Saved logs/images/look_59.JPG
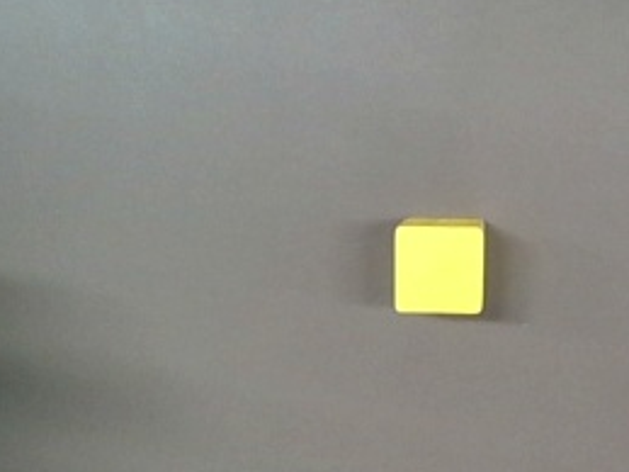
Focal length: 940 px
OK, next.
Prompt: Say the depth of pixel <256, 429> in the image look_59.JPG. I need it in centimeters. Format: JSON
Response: {"result_cm": 61.8}

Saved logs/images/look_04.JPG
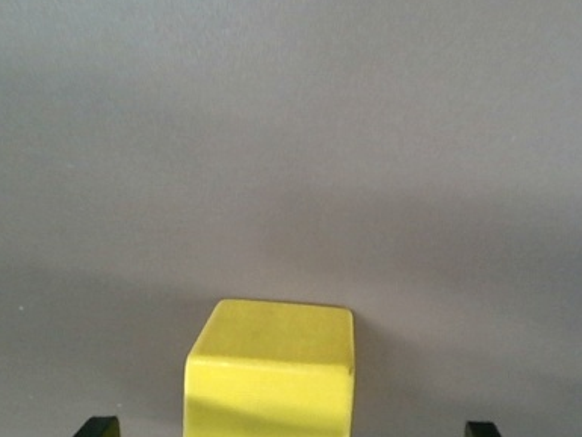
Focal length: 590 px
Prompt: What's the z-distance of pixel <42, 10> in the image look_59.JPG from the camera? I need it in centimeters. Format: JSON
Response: {"result_cm": 61.4}

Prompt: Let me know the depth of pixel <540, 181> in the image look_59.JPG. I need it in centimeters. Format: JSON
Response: {"result_cm": 55.9}

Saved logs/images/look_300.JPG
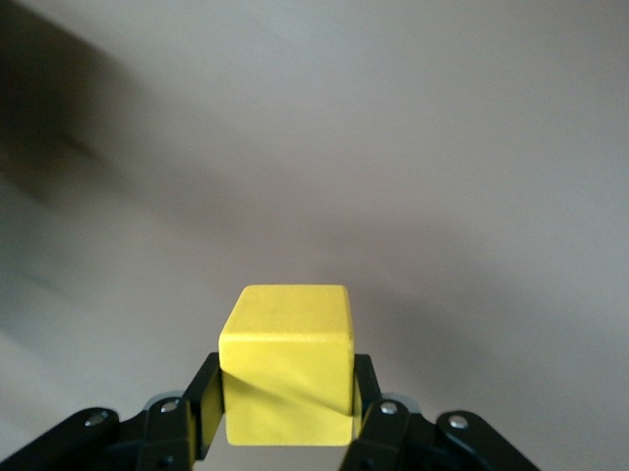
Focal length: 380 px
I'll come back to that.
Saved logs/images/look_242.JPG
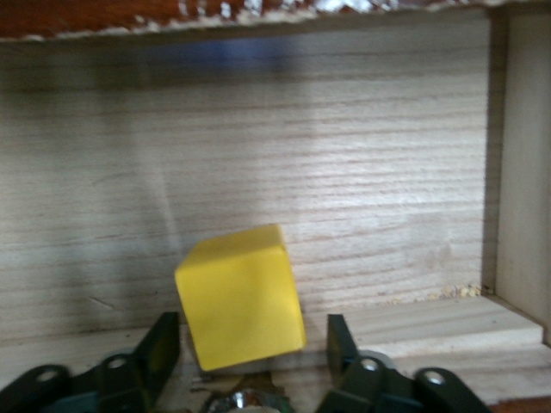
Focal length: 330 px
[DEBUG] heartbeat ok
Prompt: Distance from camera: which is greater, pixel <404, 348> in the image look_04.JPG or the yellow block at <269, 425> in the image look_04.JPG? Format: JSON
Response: {"result": "pixel <404, 348> in the image look_04.JPG"}

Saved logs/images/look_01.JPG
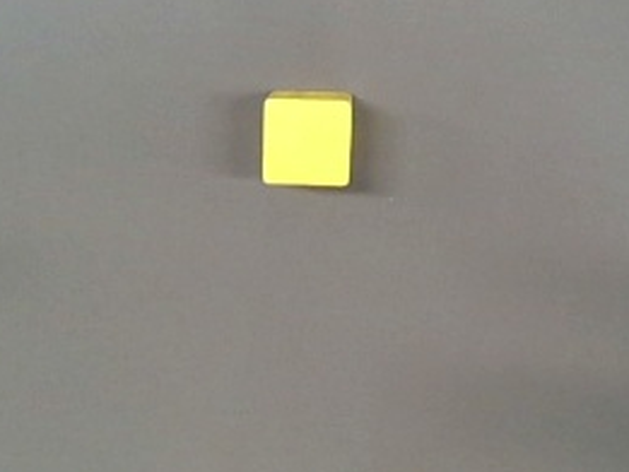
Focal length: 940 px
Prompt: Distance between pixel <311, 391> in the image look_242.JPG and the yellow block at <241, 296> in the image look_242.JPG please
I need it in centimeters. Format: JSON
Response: {"result_cm": 5.8}

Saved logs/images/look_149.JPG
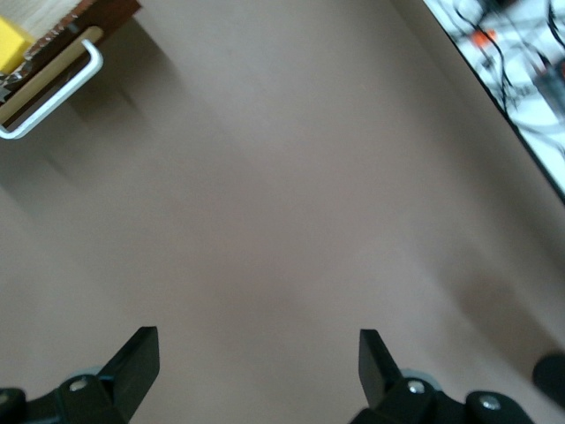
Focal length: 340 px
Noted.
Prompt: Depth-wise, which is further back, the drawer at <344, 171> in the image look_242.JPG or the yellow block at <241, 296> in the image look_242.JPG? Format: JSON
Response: {"result": "drawer"}

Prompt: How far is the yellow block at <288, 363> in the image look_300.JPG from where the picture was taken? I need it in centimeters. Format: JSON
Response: {"result_cm": 13.9}

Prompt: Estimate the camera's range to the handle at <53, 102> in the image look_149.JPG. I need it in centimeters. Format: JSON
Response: {"result_cm": 42.2}

